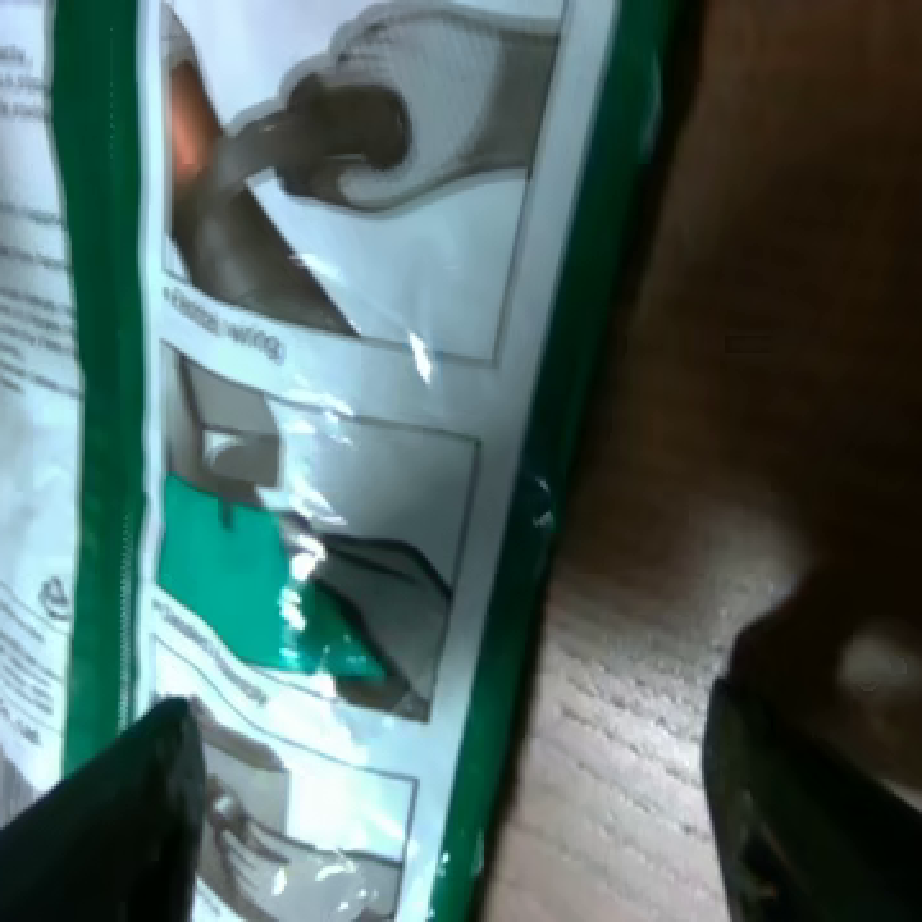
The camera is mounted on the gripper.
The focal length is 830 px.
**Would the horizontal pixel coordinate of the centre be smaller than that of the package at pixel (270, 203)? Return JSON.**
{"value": "no"}

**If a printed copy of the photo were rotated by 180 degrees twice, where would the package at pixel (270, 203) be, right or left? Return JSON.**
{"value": "left"}

